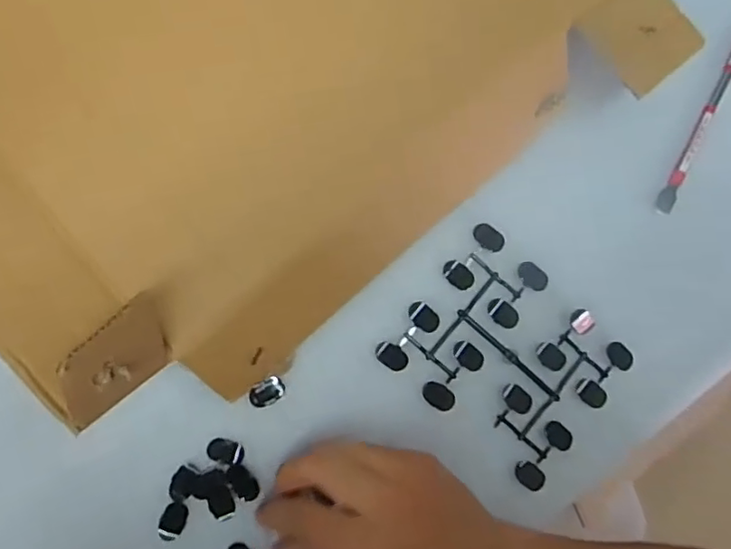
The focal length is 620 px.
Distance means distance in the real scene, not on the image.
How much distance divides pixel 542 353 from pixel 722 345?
0.310 m

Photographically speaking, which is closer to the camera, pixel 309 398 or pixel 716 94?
pixel 309 398

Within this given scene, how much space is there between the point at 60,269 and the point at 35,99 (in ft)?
0.309

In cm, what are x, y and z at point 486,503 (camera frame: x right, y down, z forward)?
(6.8, 12.8, 34.7)

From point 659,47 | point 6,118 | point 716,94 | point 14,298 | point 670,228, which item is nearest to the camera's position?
point 14,298

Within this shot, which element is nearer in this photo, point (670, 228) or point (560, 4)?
point (560, 4)

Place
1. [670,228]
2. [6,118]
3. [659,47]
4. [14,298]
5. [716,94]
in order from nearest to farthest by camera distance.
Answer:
[14,298], [6,118], [659,47], [716,94], [670,228]

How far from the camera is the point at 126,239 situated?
0.996 feet

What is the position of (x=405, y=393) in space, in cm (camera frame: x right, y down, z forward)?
(2.3, 6.7, 34.8)

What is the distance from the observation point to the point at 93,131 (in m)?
0.321

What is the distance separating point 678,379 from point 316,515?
1.493 feet

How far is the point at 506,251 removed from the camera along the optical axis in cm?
36.3

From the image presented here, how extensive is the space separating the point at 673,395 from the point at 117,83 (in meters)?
0.568

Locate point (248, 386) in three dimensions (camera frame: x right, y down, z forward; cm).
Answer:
(-6.3, 6.0, 33.3)

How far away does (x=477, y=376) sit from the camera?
13.91 inches

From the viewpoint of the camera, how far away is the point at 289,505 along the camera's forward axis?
0.307 m

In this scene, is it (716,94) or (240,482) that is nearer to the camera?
(240,482)

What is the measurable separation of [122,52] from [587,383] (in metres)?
0.322

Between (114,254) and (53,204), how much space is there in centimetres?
3.8

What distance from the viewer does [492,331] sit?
35.6cm

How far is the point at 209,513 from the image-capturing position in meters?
0.332

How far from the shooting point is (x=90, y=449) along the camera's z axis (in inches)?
12.78

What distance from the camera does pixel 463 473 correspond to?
1.143ft
